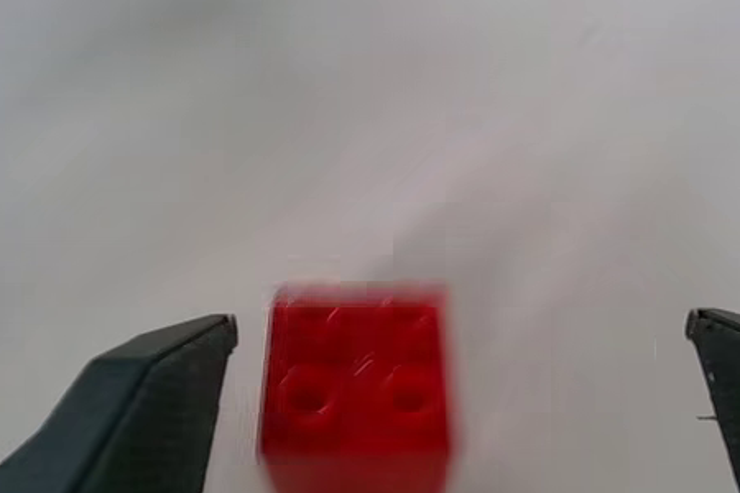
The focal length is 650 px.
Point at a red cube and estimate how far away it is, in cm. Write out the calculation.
Position in the image: (357, 401)
Endpoints: (261, 407), (449, 405)
Span in the image = √((449 - 261)² + (407 - 405)²) = 188 px
Physical span ≈ 3.0 cm
Depth = focal length · physical span / span in the image = 650 · 3.0 / 188 = 10.4 cm
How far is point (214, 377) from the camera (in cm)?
9.3
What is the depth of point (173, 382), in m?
0.08
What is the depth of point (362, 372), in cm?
10.8
